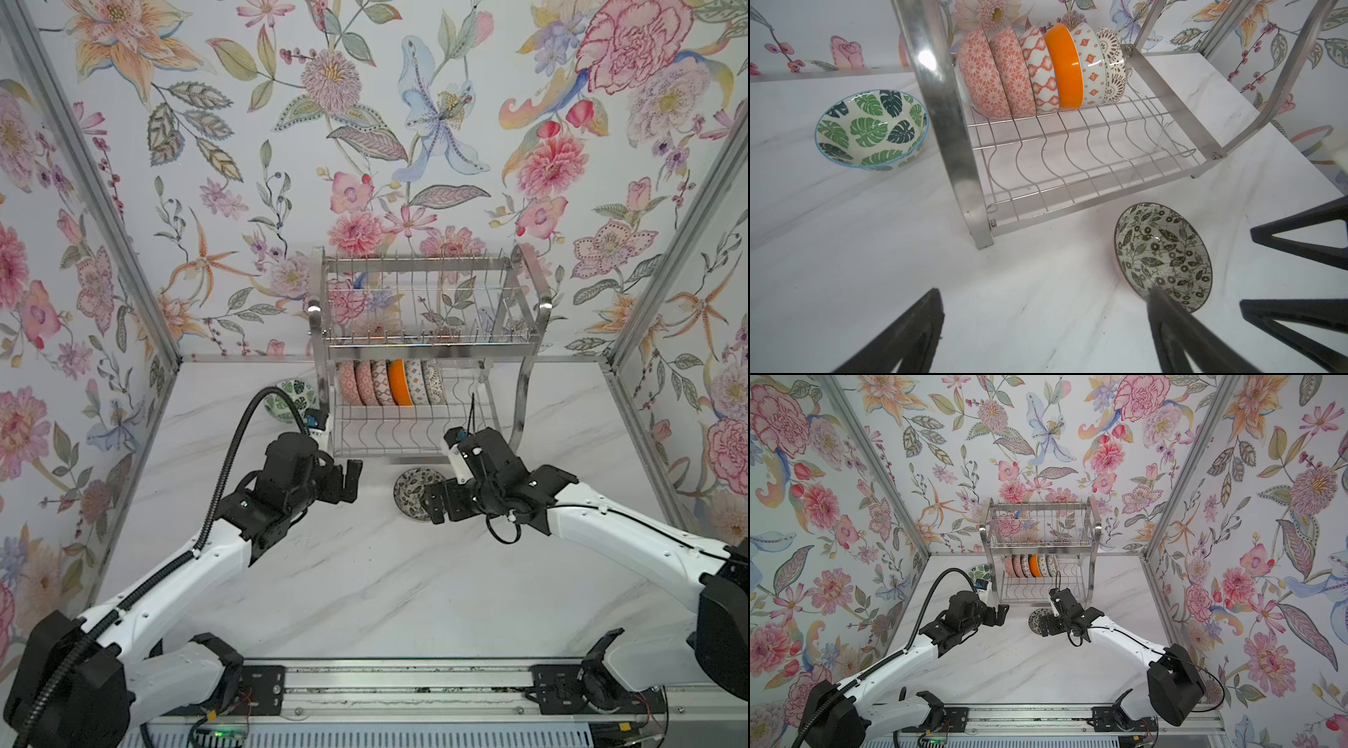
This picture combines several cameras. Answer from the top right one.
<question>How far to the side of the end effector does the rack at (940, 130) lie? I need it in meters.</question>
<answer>left: 0.065 meters</answer>
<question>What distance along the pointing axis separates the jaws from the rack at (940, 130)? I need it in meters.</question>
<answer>0.067 meters</answer>
